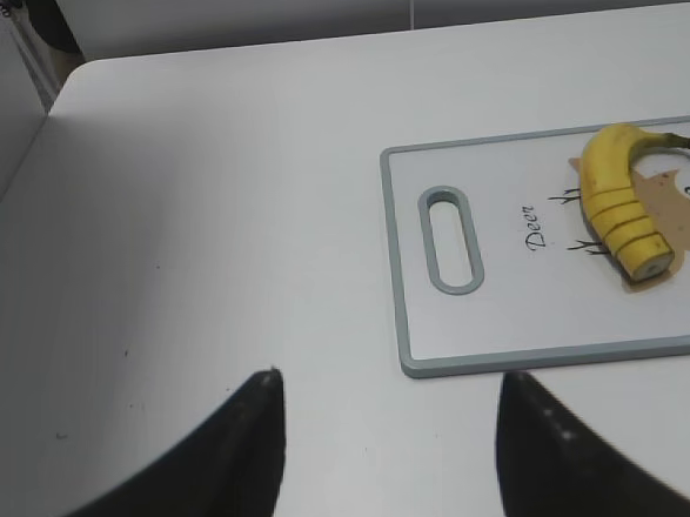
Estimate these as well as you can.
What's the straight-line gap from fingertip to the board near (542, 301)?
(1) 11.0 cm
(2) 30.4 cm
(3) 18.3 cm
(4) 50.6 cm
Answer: (2) 30.4 cm
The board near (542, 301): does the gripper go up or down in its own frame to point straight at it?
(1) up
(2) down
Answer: (2) down
